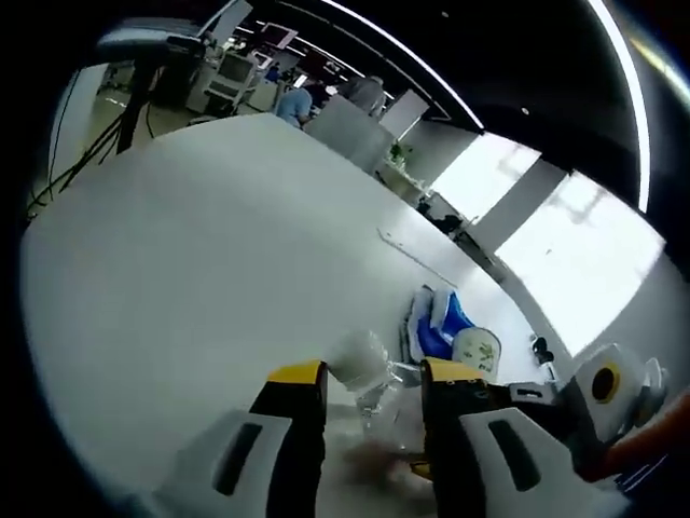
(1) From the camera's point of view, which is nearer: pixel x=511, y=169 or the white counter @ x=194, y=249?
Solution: white counter @ x=194, y=249
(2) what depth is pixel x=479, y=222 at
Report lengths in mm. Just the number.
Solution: 3037
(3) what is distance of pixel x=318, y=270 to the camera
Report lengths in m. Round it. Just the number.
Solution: 0.25
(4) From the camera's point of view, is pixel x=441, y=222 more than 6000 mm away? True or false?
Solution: false
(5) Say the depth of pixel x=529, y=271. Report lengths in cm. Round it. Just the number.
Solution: 220
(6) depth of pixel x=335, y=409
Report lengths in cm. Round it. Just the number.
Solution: 14
